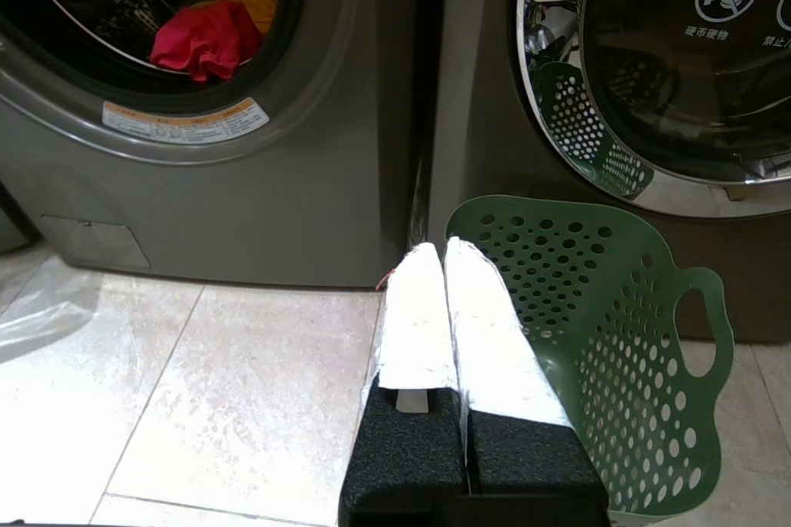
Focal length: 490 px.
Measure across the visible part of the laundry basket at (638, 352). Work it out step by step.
Actual size ≈ 35.8 cm
Endpoints: (552, 201), (715, 485)
Apparent size = √((715 - 552)² + (485 - 201)²) = 327 px
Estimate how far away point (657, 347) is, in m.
0.586
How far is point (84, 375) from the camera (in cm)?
80.5
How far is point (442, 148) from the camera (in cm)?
66.2
